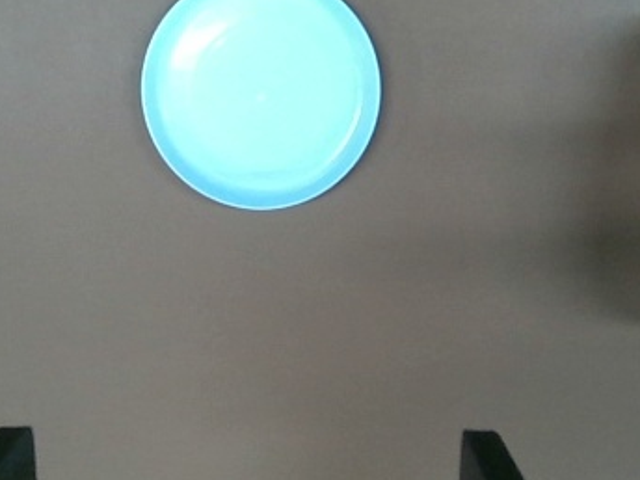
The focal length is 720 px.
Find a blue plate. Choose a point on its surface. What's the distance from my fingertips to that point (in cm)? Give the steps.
Where the fingertips would meet: at (247, 470), depth ≈ 16.4 cm
Blue plate: at (259, 73), depth ≈ 56.6 cm
Forward = object depth − fingertip depth = 56.6 − 16.4 = 40.2 cm
Right of the fingertips ≈ -1.5 cm
Down from the fingertips ≈ -16.0 cm
Distance = √(forward² + right² + down²) = √(40.2² + (-1.5)² + (-16.0)²) = 43.3 cm
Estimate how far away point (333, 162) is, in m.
0.573
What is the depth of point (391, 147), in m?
0.581
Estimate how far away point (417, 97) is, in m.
0.574
